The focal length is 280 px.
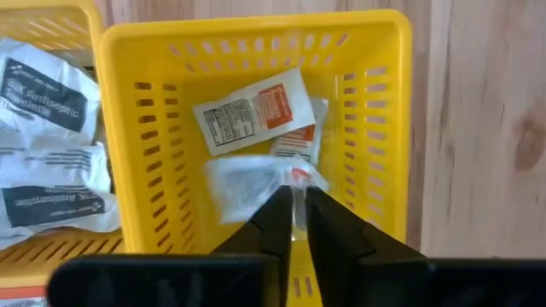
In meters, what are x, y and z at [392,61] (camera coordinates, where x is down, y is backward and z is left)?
(-0.036, -0.106, -0.045)

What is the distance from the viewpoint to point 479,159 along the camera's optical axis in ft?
0.56

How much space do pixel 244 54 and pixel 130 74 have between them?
0.158ft

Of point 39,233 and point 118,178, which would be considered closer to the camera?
point 118,178

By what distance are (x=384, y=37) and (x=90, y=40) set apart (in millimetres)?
127

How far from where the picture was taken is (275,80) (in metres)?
0.15

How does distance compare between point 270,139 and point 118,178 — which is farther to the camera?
point 270,139

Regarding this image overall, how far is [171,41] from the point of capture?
0.10 m

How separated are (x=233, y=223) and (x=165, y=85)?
0.288ft

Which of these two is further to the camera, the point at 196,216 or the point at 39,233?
the point at 196,216

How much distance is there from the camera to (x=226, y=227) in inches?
6.73

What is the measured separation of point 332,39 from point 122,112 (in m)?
0.09

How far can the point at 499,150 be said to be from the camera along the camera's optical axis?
0.562ft

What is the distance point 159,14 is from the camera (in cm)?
15.2

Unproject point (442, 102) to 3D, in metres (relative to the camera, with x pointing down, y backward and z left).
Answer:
(-0.032, -0.165, -0.100)

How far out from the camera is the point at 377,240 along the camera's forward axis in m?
0.06

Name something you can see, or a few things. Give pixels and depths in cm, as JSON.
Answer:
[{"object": "yellow basket", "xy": [374, 128], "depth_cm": 12.4}, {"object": "pale packet", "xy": [243, 184], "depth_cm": 15.7}]

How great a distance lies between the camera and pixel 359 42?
0.378 feet
